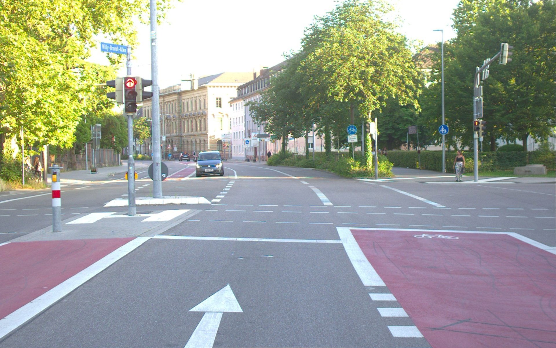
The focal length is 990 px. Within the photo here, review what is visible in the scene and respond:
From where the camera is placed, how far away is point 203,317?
30.0 ft

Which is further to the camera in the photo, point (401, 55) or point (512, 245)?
point (401, 55)

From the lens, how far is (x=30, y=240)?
57.8 ft

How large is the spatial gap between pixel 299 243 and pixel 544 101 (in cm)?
4268

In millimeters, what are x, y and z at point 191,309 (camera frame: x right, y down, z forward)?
(-810, 1322, 9515)

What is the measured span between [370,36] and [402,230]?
35314 mm

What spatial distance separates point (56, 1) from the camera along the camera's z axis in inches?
1591

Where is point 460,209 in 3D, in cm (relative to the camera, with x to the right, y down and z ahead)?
(515, 109, 2773)

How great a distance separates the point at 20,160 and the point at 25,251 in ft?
119

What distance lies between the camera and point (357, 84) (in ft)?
188

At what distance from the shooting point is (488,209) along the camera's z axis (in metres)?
27.7

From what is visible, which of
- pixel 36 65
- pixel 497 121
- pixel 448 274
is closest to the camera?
pixel 448 274

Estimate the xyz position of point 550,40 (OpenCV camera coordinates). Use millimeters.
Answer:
(15935, -7511, 57630)

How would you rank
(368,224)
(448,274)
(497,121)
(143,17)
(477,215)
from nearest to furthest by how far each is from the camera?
(448,274), (368,224), (477,215), (143,17), (497,121)

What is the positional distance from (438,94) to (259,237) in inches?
2051

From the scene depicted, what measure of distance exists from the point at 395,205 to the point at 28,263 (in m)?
17.1

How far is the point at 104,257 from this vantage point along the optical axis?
13.9 m

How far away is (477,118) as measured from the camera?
2346 inches

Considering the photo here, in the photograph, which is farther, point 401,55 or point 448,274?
point 401,55

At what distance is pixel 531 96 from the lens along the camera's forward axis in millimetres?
58482

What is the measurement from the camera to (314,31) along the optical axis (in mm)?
62809

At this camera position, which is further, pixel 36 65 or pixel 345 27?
pixel 345 27

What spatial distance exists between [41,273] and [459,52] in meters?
57.2
